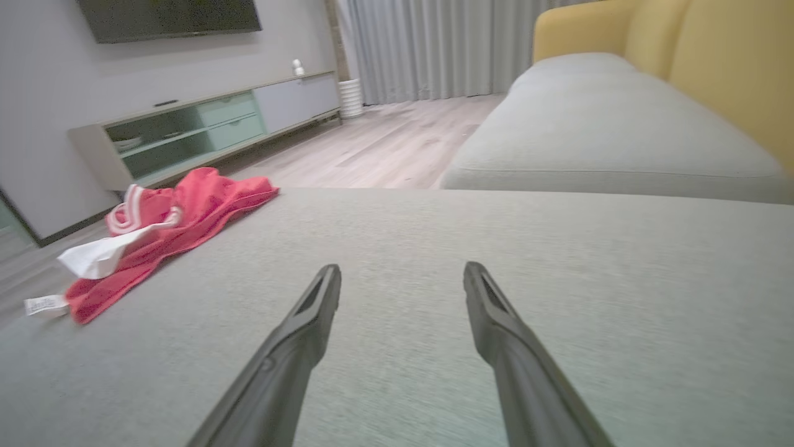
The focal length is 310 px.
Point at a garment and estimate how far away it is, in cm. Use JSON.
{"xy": [187, 213], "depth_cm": 41.3}
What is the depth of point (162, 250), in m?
0.371
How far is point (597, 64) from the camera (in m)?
1.451
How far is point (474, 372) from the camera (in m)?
0.176
